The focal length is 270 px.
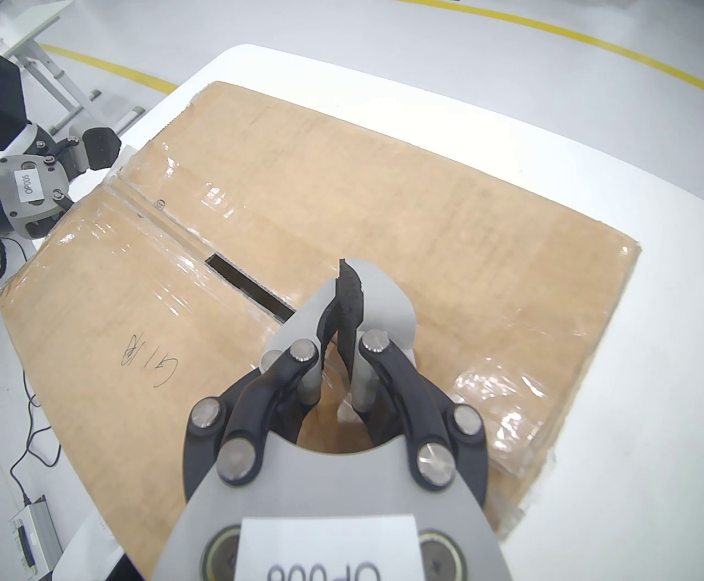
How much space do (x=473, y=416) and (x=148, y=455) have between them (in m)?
0.13

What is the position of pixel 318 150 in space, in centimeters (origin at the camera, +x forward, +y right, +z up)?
(16.0, -1.6, 7.9)

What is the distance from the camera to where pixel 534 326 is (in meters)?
0.10

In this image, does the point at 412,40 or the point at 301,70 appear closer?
the point at 301,70

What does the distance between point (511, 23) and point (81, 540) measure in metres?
2.59

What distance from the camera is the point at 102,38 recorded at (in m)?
2.31

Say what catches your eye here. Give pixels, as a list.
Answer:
- narrow dark slit (247, 284)

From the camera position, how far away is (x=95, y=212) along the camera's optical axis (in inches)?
6.69

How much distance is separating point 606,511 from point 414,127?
1.536ft

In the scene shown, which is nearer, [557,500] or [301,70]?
[557,500]

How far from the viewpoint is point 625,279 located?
102 mm

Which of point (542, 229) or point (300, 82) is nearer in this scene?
point (542, 229)

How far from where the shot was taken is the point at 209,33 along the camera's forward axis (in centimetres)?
186.2

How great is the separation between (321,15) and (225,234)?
2378 millimetres

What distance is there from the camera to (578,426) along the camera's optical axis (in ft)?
0.70

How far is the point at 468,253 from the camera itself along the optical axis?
0.387 feet

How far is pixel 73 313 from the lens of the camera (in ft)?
0.47

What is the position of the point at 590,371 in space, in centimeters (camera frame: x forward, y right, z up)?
(22.8, 22.9, -8.5)
